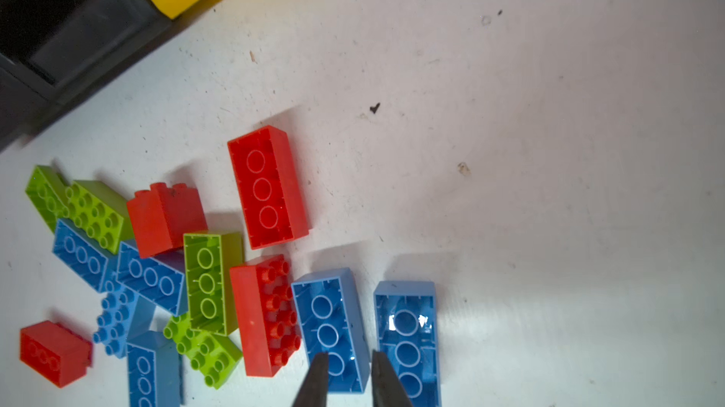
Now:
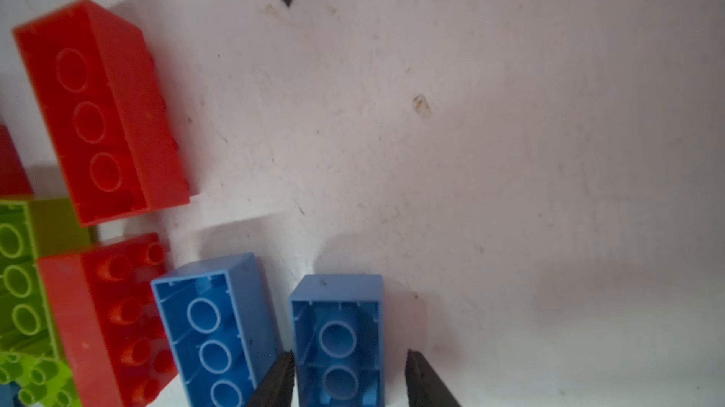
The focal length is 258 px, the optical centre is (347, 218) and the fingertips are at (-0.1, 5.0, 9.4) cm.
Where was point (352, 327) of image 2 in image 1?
[415, 314]
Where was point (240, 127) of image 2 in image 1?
[341, 186]
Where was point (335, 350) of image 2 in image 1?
[403, 331]
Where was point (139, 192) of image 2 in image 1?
[287, 229]
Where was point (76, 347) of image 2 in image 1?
[246, 324]
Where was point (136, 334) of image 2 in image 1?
[277, 319]
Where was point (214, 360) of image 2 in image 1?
[326, 338]
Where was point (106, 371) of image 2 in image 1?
[263, 340]
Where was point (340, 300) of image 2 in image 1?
[406, 295]
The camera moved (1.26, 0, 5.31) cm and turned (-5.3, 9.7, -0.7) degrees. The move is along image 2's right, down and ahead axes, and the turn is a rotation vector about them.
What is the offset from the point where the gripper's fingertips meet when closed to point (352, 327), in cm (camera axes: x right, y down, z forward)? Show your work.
In image 1: (415, 314)
Lens distortion: small
With the camera's turn undone = (415, 314) rotated by (5.3, -9.7, 0.7) degrees = (368, 286)
Parallax in y = 286 − 327 = -41 px
Pixels from centre = 286 − 218 = 68 px
Depth = (focal length × move down − pixels from centre × move ahead) / parallax = (258 × 0 − 68 × 5.31) / (-41) = (0 − 361.08) / (-41) = -361.08 / (-41) = 8.8 cm
Right of the camera ≈ 0.2 cm
Down from the camera ≈ 3.5 cm
From the fingertips = (right, down, depth) − fingertips = (0.2, 3.5, 8.8) − (-0.1, 5.0, 9.4) = (0.3, -1.5, -0.6) cm
Would closing now pinch that exact spot? maybe
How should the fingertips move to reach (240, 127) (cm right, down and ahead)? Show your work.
In image 1: (341, 186)
Lens distortion: small
With the camera's turn undone = (341, 186) rotated by (5.3, -9.7, 0.7) degrees = (297, 160)
Parallax in x = 297 − 240 = 57 px
Pixels from centre = 297 − 347 = -50 px
Depth = (focal length × move right − pixels from centre × move ahead) / parallax = (258 × 1.26 − (-50) × 5.31) / 57 = (325.08 − (-265.5)) / 57 = 590.58 / 57 = 10.4 cm
Right of the camera ≈ -4.3 cm
Down from the camera ≈ -3.4 cm
From the fingertips = (right, down, depth) − fingertips = (-4.3, -3.4, 10.4) − (-0.1, 5.0, 9.4) = (-4.2, -8.4, 1.0) cm
Would closing now pinch that exact spot? no
